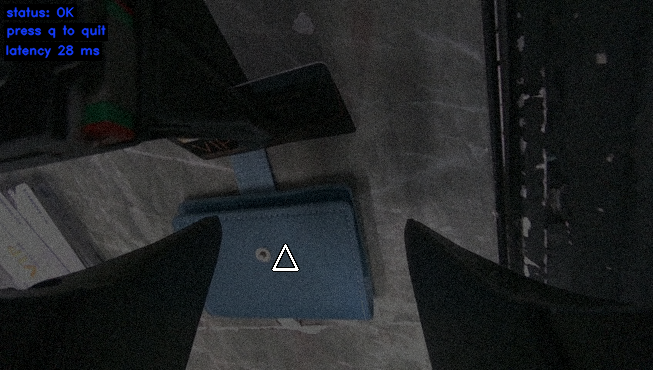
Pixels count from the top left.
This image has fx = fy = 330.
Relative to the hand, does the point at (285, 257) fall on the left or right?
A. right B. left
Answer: B.
